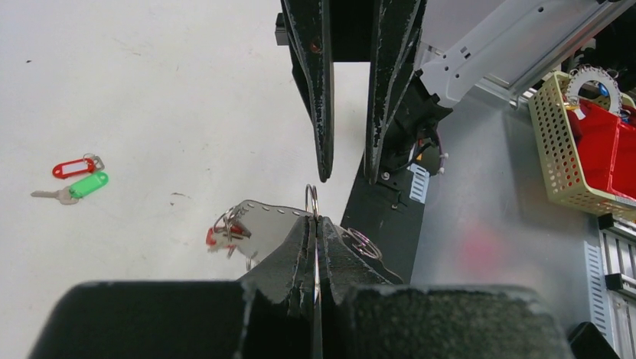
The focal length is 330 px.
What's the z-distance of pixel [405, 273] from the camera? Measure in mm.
503
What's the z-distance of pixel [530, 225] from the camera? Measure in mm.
611
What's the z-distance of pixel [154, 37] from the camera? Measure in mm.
575
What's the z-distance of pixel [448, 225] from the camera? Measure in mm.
563
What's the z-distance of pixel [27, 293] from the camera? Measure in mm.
372
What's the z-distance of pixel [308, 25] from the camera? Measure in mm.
144
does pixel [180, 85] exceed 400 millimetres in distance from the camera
yep
